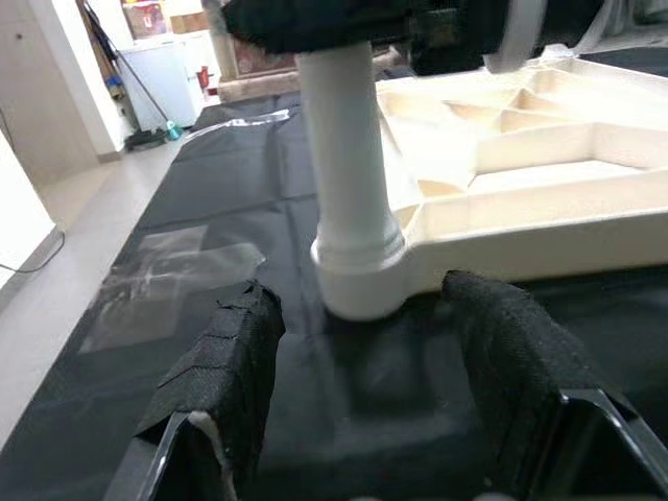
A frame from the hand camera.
Is the camera closer to pixel (244, 70) than to pixel (598, 276)? (Y/N) N
How much farther from the camera is pixel (548, 108) than pixel (346, 391) in inches? Roughly is fine. 9
Pixel (399, 453) closer than 3 inches to the lens? (Y/N) N
Need to know the nearer one: pixel (248, 80) or pixel (373, 99). pixel (373, 99)
What is the direct line distance between pixel (244, 70) and pixel (548, 108) in inches? Roughly is fine. 38
Can you estimate how far pixel (598, 276) is from pixel (399, 453) in inches? Roughly is fine. 6
